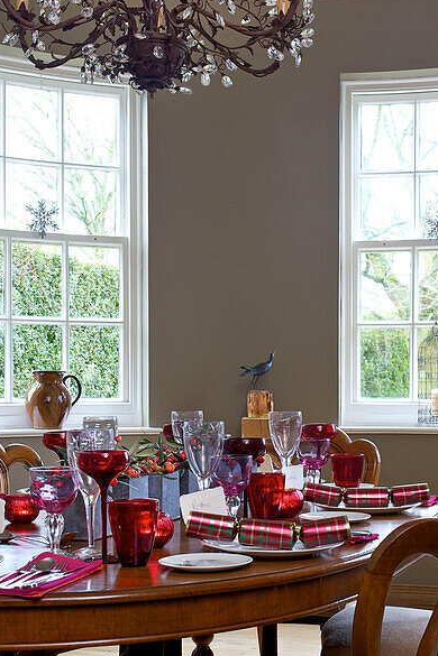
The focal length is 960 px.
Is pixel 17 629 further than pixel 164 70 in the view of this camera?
No

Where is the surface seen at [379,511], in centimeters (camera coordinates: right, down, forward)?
(41, 47, 239)

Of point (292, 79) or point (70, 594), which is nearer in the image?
point (70, 594)

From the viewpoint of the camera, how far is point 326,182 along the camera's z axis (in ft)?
16.0

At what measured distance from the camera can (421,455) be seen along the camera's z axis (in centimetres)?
465

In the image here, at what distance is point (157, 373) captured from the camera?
16.0 feet

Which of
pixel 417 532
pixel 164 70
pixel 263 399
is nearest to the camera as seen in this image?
pixel 417 532

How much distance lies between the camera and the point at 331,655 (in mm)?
2159

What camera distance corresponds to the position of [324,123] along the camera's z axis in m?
4.90

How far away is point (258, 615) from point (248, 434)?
2.83m

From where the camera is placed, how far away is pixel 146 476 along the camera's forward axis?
2.38m

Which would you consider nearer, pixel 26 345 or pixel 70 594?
pixel 70 594

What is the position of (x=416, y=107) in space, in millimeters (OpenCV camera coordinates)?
(1009, -1125, 4933)

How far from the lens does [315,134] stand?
4.90 meters

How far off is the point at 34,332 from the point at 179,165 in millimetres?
1114

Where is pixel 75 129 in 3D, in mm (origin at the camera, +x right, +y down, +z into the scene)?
(-712, -987, 4925)

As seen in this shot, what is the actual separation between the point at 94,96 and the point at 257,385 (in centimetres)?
167

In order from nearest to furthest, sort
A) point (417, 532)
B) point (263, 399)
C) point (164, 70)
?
1. point (417, 532)
2. point (164, 70)
3. point (263, 399)

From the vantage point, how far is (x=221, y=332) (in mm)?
4892

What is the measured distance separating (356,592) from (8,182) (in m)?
3.37

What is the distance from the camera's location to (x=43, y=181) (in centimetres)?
484

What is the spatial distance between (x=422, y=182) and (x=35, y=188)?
194cm

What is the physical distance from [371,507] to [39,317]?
2.73 meters
